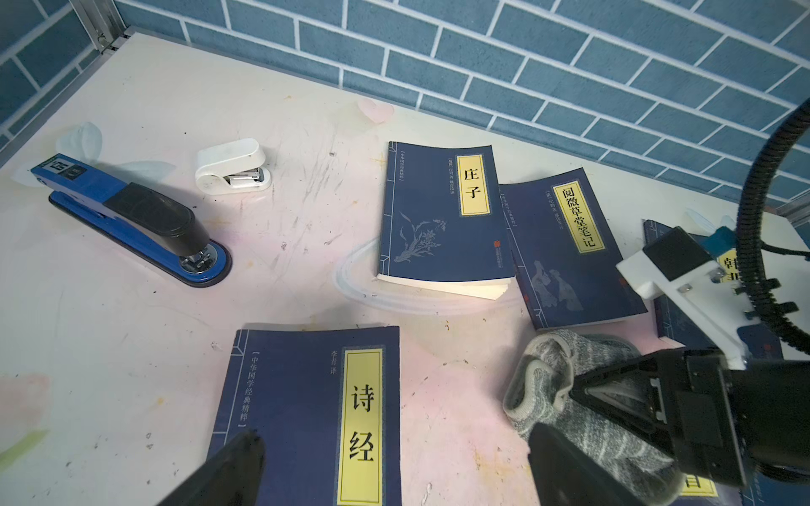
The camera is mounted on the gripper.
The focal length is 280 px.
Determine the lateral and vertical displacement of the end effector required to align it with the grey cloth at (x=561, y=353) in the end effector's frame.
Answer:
14.6cm right, 8.6cm down
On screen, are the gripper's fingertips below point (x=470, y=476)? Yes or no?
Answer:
no
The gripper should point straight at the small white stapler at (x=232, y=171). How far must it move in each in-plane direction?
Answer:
15.3cm left, 4.6cm up
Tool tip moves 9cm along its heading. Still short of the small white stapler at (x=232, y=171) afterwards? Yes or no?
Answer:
yes
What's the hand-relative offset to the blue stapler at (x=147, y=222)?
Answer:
17.1cm left, 2.8cm up, 12.7cm forward
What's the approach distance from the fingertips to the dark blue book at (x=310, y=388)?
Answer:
8.7cm
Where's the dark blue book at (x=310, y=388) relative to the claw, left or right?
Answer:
left
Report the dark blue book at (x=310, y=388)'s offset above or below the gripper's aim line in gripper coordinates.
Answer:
7.8cm down
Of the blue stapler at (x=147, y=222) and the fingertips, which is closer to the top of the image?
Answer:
the blue stapler at (x=147, y=222)
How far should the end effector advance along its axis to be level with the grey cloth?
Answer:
13.0cm
